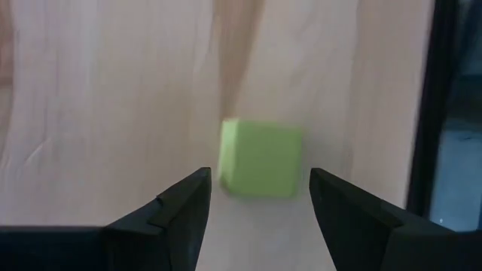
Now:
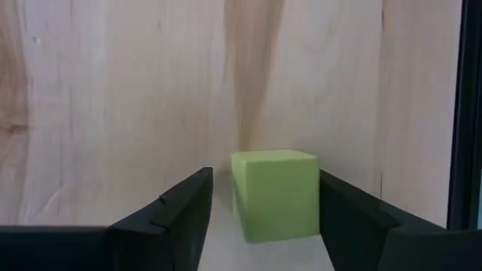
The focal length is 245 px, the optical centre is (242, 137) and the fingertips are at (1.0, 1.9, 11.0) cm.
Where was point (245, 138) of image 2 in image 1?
[226, 105]
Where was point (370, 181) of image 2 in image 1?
[340, 151]
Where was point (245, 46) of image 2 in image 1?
[230, 22]
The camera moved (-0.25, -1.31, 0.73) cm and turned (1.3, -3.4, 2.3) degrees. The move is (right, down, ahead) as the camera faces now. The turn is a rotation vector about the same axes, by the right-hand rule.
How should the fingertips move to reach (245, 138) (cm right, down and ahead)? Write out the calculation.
In image 1: (226, 105)
Lens distortion: small
With the camera's turn undone = (226, 105) rotated by (-1.3, 3.4, -2.3) degrees = (239, 111)
Disparity in y = 111 - 138 = -27 px
Pixels from centre = 111 - 137 = -26 px
Depth = (focal length × move down - pixels from centre × move ahead) / disparity = (245 × (-1.31) - (-26) × 0.73) / (-27) = (-320.95 - (-18.98)) / (-27) = -301.97 / (-27) = 11.2 cm
Right of the camera = (x - centre x) × depth / focal length = (245 - 242) × 11.2 / 245 = 0.1 cm
Down from the camera = (y - centre y) × depth / focal length = (138 - 137) × 11.2 / 245 = 0.0 cm
Offset = (right, down, depth) - fingertips = (0.1, 0.0, 11.2) - (1.0, 1.9, 11.0) = (-0.9, -1.9, 0.2) cm
Between the fingers? maybe
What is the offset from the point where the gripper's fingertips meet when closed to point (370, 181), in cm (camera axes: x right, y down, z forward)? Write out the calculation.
In image 1: (340, 151)
Lens distortion: small
With the camera's turn undone = (340, 151) rotated by (-1.3, 3.4, -2.3) degrees = (358, 153)
Disparity in y = 153 - 181 = -28 px
Pixels from centre = 153 - 137 = 16 px
Depth = (focal length × move down - pixels from centre × move ahead) / disparity = (245 × (-1.31) - 16 × 0.73) / (-28) = (-320.95 - 11.68) / (-28) = -332.63 / (-28) = 11.9 cm
Right of the camera = (x - centre x) × depth / focal length = (370 - 242) × 11.9 / 245 = 6.2 cm
Down from the camera = (y - centre y) × depth / focal length = (181 - 137) × 11.9 / 245 = 2.1 cm
Offset = (right, down, depth) - fingertips = (6.2, 2.1, 11.9) - (1.0, 1.9, 11.0) = (5.2, 0.2, 0.9) cm
Between the fingers? no
